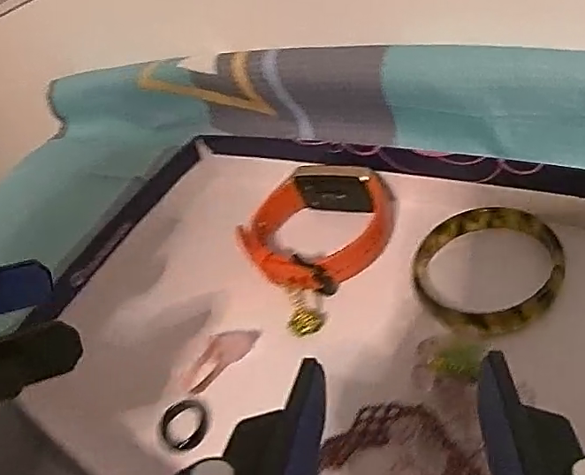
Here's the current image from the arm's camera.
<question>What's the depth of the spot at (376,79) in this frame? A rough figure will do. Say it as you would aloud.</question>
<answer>twelve inches</answer>
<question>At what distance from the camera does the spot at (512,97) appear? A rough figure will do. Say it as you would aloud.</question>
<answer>ten inches</answer>
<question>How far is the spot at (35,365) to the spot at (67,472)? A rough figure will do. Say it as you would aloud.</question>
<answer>four inches</answer>
